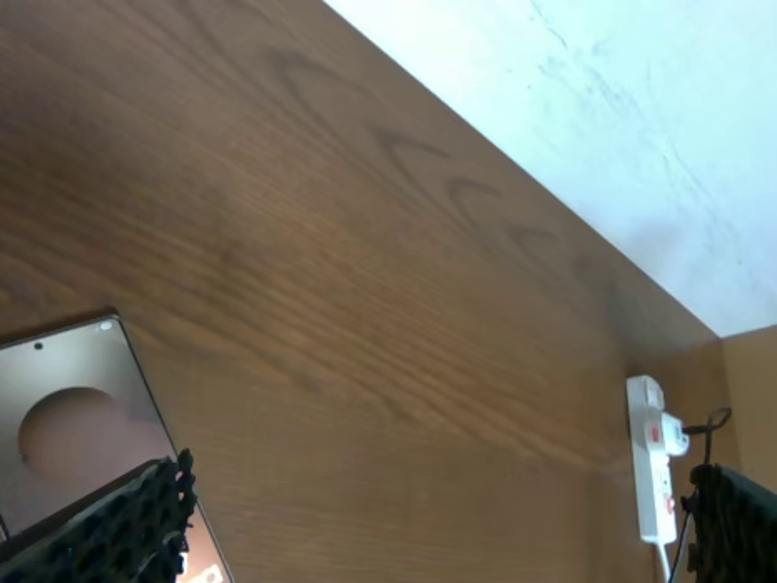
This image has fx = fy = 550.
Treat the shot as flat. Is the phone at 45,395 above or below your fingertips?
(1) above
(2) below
(1) above

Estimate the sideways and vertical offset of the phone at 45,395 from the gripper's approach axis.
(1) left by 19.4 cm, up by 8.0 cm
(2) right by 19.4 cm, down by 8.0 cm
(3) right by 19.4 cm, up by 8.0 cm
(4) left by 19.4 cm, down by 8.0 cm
(4) left by 19.4 cm, down by 8.0 cm

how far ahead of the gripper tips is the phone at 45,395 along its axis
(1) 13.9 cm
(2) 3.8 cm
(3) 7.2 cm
(1) 13.9 cm

